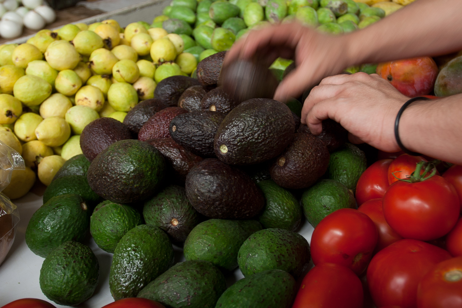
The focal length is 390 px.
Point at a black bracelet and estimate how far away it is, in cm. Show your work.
Pixel: (398, 123)
Edges: (402, 150), (409, 99)
Size in pixels = sqrt((409 - 402)^2 + (150 - 99)^2) = 51 px
Physical size ≈ 5.4 cm
Depth = focal length * physical size / size in pixels = 390 * 5.4 / 51 = 41.3 cm
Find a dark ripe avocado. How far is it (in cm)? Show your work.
Pixel: (254, 132)
Edges: (215, 153), (291, 113)
Size in pixels = sqrt((291 - 215)^2 + (153 - 113)^2) = 86 px
Physical size ≈ 10.0 cm
Depth = focal length * physical size / size in pixels = 390 * 10.0 / 86 = 45.3 cm
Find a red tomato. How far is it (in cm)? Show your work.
Pixel: (421, 208)
Edges: (384, 210), (459, 206)
Size in pixels = sqrt((459 - 384)^2 + (210 - 206)^2) = 75 px
Physical size ≈ 7.7 cm
Depth = focal length * physical size / size in pixels = 390 * 7.7 / 75 = 40.0 cm
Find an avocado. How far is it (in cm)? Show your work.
Pixel: (219, 241)
Edges: (184, 252), (261, 227)
Size in pixels = sqrt((261 - 184)^2 + (252 - 227)^2) = 81 px
Physical size ≈ 9.2 cm
Depth = focal length * physical size / size in pixels = 390 * 9.2 / 81 = 44.3 cm
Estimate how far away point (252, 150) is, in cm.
45.4
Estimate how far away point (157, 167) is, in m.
0.480
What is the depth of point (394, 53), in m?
0.459
